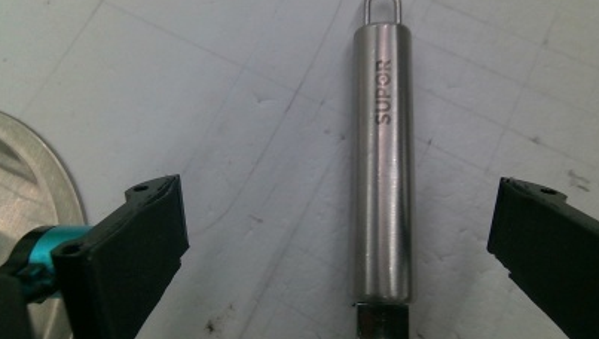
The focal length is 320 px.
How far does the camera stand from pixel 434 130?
0.411 ft

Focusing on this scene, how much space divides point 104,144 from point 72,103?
0.081 ft

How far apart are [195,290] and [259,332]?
28 mm

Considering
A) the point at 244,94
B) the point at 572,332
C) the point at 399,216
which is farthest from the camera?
the point at 244,94

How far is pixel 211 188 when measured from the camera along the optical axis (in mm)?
126

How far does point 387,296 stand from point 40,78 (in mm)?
165

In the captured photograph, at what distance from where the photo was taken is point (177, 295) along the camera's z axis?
119mm

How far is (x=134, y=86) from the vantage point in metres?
0.137

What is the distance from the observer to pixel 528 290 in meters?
0.077

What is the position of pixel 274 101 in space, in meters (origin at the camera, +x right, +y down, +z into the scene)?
(-0.010, -0.027, 0.132)

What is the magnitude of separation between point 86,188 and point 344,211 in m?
0.102

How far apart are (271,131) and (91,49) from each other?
0.291 feet

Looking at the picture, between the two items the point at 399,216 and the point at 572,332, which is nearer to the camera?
the point at 572,332

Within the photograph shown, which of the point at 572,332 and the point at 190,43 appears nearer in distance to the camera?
the point at 572,332

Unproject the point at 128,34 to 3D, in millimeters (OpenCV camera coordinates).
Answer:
(-75, -59, 142)

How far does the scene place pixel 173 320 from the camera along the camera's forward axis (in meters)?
0.118

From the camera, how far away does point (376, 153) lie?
111 millimetres

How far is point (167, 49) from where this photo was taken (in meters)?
0.139

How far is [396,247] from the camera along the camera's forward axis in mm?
103

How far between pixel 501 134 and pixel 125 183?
149 mm

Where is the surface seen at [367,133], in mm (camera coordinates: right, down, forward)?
(24, -13, 113)

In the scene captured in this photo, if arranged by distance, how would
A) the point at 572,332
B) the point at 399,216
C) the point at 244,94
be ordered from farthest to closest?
the point at 244,94 > the point at 399,216 > the point at 572,332

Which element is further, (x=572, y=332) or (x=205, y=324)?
(x=205, y=324)
